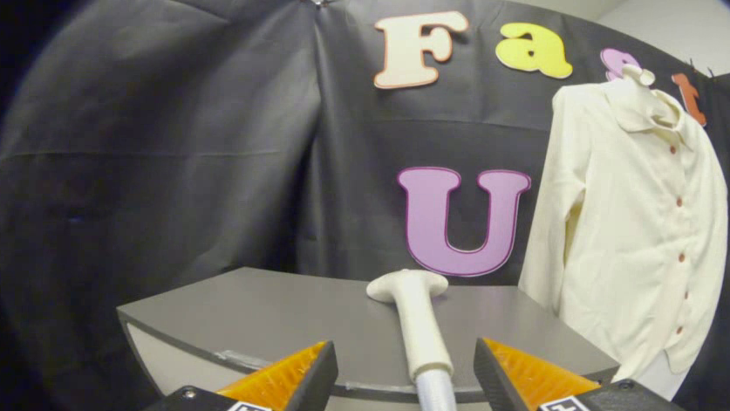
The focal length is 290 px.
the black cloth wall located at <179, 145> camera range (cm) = 45
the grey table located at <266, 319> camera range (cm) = 28
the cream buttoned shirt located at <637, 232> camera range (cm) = 25
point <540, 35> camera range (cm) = 62
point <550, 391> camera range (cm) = 7
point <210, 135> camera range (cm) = 51
